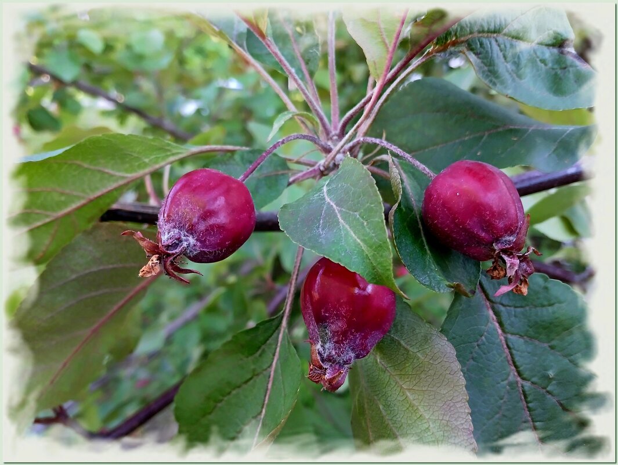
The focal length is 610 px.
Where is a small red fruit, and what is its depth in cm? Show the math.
Location: (481, 219)
Opposite edges: (443, 170), (527, 291)
Size in the image = √((527 - 443)² + (291 - 170)²) = 147 px
Actual size ≈ 2.9 cm
Distance = focal length × actual size / size in the image = 610 × 2.9 / 147 = 12.0 cm
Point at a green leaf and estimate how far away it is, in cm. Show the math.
Location: (474, 130)
Opposite edges: (380, 113), (586, 150)
Size in the image = √((586 - 380)² + (150 - 113)²) = 209 px
Actual size ≈ 5.6 cm
Distance = focal length × actual size / size in the image = 610 × 5.6 / 209 = 16.3 cm
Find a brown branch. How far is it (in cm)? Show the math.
Location: (271, 219)
Opposite edges: (100, 219), (589, 178)
Size in the image = √((589 - 100)² + (219 - 178)²) = 491 px
Actual size ≈ 14.0 cm
Distance = focal length × actual size / size in the image = 610 × 14.0 / 491 = 17.4 cm
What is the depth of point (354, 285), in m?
0.123
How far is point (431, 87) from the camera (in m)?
0.166
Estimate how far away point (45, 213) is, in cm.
16.3
